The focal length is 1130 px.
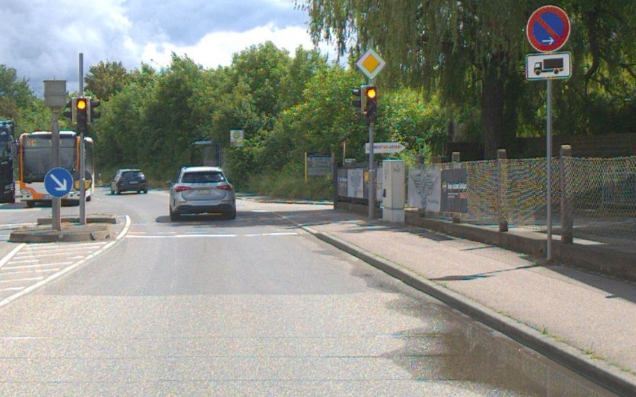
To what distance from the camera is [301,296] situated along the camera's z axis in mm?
13219

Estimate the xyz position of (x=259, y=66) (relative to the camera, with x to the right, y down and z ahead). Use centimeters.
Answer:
(-365, -777, 6944)

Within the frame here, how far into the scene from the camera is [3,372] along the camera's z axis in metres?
8.11

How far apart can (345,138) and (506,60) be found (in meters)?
16.4

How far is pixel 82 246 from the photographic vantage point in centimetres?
2176

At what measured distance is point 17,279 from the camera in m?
15.2

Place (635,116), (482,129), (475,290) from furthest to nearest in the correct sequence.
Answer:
(482,129), (635,116), (475,290)

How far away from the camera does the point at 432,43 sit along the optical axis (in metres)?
32.6

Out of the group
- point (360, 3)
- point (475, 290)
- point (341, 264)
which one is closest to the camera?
point (475, 290)

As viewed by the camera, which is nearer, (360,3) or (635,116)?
(360,3)

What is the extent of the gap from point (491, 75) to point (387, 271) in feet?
76.4

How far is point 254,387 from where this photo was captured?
7.79 m

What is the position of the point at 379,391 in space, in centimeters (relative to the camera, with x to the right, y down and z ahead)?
(42, 126, 780)

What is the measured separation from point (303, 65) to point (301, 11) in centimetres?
2493

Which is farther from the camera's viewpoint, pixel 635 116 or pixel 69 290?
pixel 635 116

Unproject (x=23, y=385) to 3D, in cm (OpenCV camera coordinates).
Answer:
(-204, 124, 777)

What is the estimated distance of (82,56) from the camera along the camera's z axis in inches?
1136

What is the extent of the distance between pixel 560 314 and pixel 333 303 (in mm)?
2888

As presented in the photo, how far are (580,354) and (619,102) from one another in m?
32.9

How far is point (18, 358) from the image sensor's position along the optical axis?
346 inches

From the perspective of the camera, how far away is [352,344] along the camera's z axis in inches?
383

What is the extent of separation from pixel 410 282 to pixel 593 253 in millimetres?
2333

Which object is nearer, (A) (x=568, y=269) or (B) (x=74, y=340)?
(B) (x=74, y=340)
